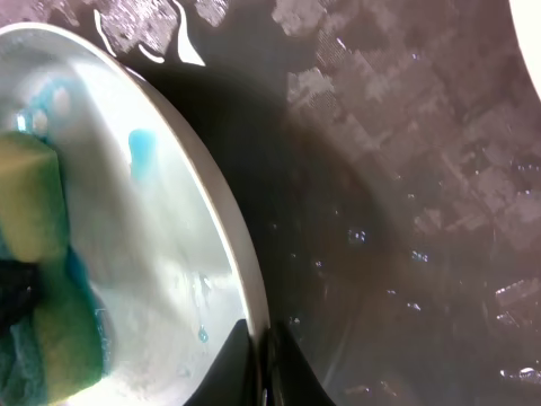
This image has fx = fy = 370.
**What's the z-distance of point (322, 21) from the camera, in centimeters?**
The camera is 11.1 centimeters from point (322, 21).

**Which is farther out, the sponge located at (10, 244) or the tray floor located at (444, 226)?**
That would be the sponge.

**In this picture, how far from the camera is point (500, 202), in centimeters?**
Close to 10.4 centimeters.

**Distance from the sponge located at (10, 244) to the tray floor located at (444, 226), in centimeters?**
Around 15.5 centimeters.

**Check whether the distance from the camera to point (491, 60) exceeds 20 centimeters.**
no

